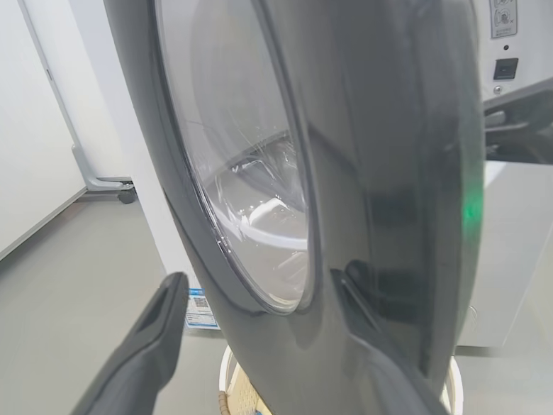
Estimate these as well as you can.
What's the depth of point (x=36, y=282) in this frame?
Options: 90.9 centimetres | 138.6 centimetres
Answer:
90.9 centimetres
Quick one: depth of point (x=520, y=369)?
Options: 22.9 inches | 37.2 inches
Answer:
22.9 inches
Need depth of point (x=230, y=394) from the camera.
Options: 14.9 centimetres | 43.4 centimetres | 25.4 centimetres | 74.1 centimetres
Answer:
43.4 centimetres
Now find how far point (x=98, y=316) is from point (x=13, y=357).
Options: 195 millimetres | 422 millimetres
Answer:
195 millimetres
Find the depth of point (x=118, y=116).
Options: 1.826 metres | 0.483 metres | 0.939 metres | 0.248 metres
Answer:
0.483 metres
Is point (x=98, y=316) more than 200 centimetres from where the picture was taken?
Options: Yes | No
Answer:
No
